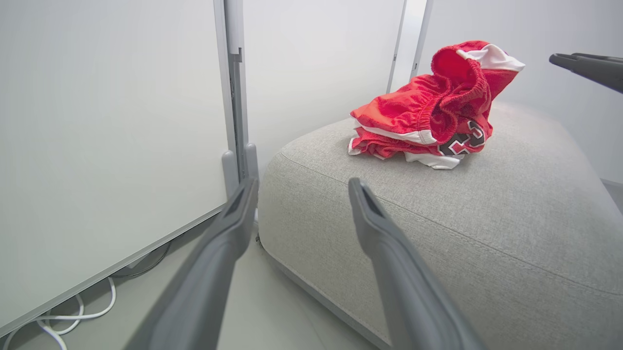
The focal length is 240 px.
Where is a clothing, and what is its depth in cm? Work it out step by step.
Location: (421, 104)
Edge pixels: (413, 77), (468, 153)
Size in the image = sqrt((468 - 413)^2 + (153 - 77)^2) = 94 px
Physical size ≈ 14.1 cm
Depth = focal length * physical size / size in the image = 240 * 14.1 / 94 = 36.0 cm
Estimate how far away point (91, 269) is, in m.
0.467
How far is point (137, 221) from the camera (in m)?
0.518
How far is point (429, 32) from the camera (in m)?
1.207
